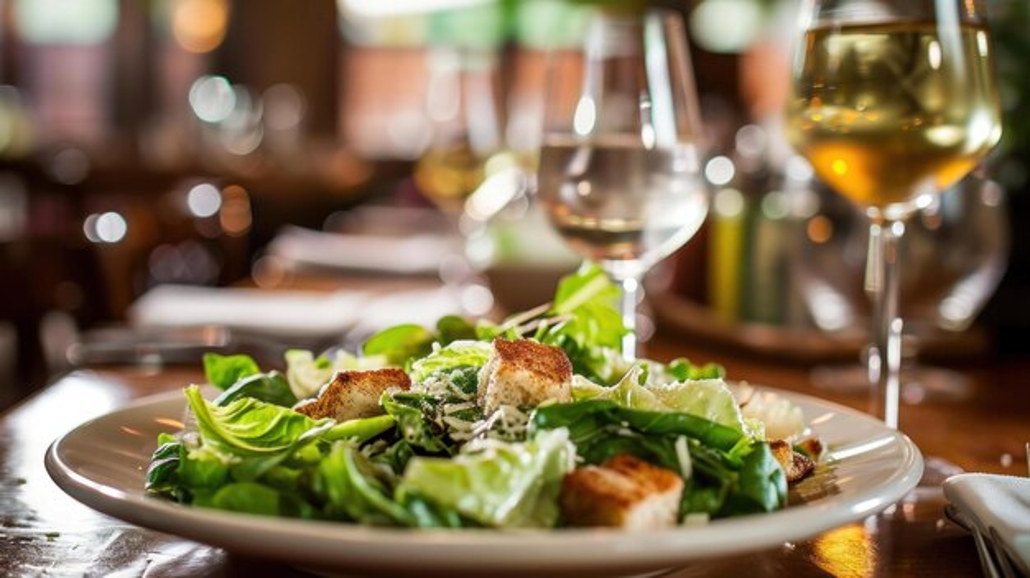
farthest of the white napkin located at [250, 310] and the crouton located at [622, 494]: white napkin
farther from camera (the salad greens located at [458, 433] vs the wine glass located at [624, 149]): wine glass
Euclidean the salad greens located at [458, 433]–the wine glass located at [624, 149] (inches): 11.6
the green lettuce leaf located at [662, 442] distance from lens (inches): 25.9
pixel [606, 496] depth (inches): 23.8
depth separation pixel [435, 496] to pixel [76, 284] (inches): 41.8
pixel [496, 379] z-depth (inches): 26.6
